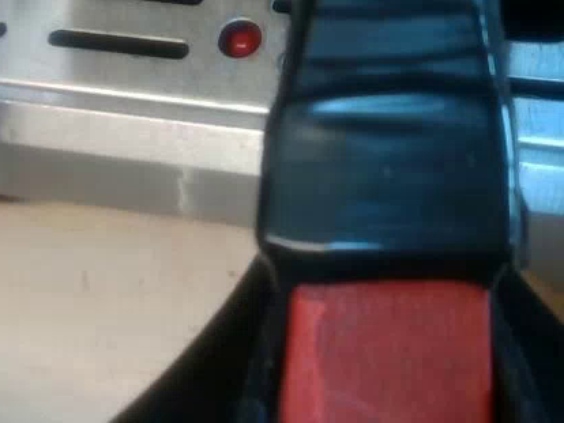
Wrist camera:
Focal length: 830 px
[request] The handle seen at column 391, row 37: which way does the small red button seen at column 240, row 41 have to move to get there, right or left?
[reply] Right
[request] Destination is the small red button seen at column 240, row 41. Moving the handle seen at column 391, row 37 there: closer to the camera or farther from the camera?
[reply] Farther
